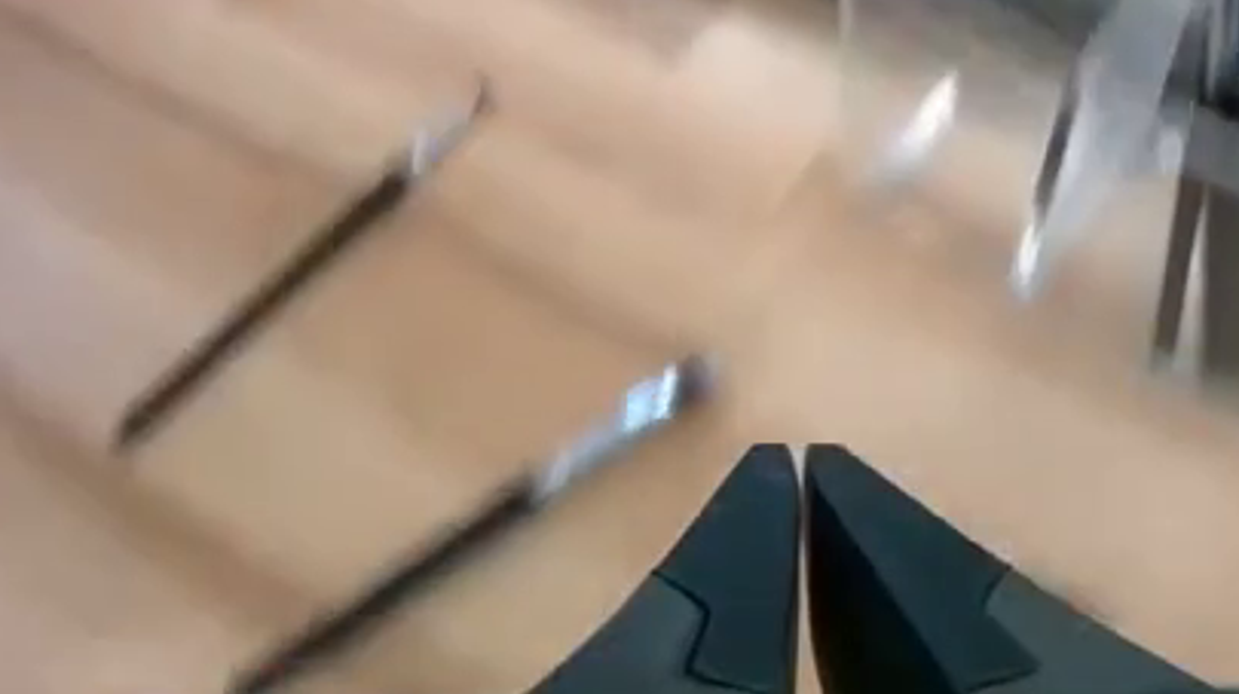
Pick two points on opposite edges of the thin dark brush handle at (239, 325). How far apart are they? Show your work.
Actual span ≈ 10.8 cm
Opposite edges: (113, 443), (409, 168)
Span in pixels = sqrt((409 - 113)^2 + (443 - 168)^2) = 404 px
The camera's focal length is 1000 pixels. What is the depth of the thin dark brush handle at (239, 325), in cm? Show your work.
Depth = focal length * actual span / span in pixels = 1000 * 10.8 / 404 = 26.7 cm
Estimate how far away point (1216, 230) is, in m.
0.210
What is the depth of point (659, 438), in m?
0.242
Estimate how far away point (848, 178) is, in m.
0.275
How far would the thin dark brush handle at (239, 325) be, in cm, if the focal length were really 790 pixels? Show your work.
Depth = focal length * actual span / span in pixels = 790 * 10.8 / 404 = 21.1 cm
